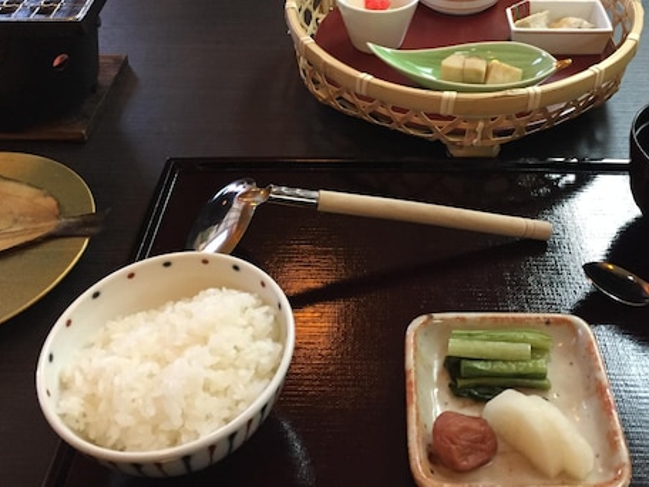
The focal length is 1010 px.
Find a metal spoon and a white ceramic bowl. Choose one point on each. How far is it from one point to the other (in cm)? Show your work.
Metal spoon: pixel (249, 195), depth ≈ 60.7 cm
White ceramic bowl: pixel (152, 295), depth ≈ 53.1 cm
Offset across the image ≈ 6.4 cm
Depth offset = 60.7 - 53.1 = 7.6 cm
Straight-line distance = √(offset across the image² + depth offset²) = √(6.4² + 7.6²) = 9.9 cm
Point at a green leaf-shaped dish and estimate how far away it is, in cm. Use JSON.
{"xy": [486, 50], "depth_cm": 69.9}
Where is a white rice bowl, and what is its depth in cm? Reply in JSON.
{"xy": [168, 363], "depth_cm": 49.4}
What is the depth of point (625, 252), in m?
0.600
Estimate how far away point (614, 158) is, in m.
0.668
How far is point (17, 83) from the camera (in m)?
0.664
